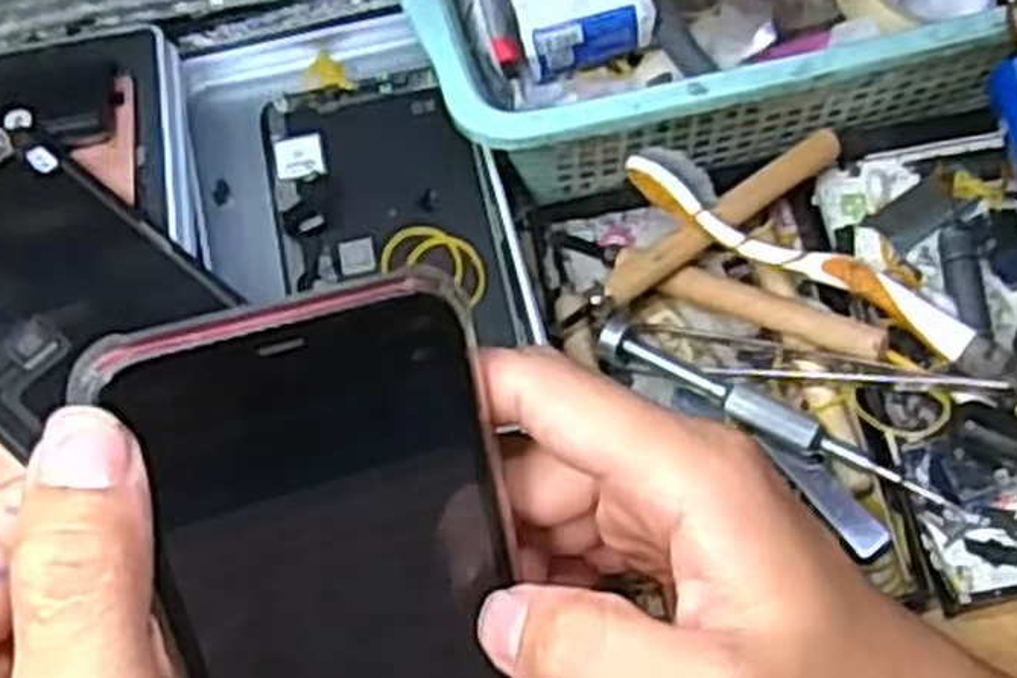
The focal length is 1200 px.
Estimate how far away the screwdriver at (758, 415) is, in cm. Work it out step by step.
Edge pixels: (601, 329), (960, 511)
Physical size across the view ≈ 13.1 cm
Size in pixels = √((960 − 601)² + (511 − 329)²) = 402 px
Depth = focal length × physical size / size in pixels = 1200 × 13.1 / 402 = 39.1 cm
